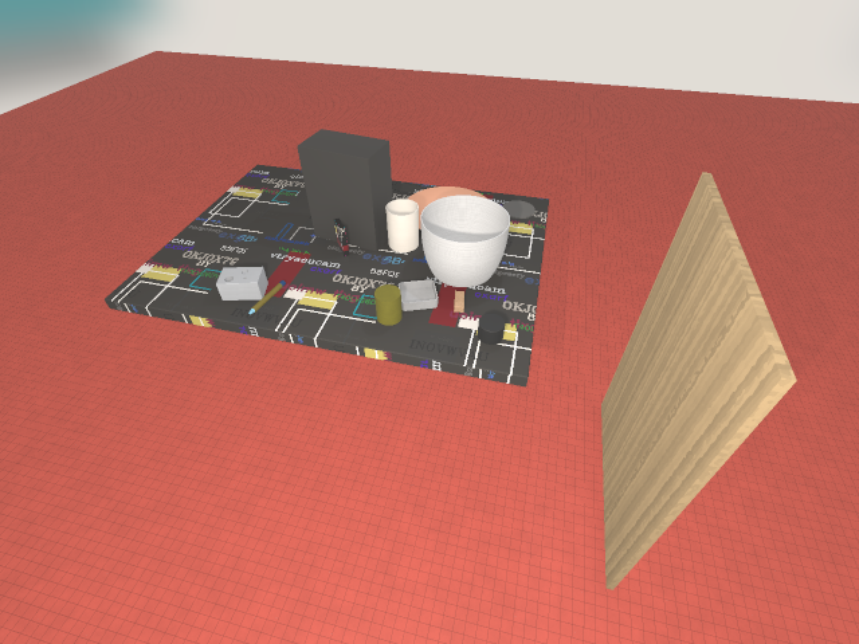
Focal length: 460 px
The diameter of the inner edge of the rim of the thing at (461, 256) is 18.2 cm.
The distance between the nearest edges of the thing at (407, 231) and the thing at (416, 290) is 13.6 cm.
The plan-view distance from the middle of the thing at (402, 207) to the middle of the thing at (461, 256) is 16.7 cm.
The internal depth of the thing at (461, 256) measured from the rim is 12.7 cm.
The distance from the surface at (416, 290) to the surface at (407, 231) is 15.5 cm.
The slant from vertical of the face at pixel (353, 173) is 0 degrees.
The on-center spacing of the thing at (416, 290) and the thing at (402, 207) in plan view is 20.7 cm.
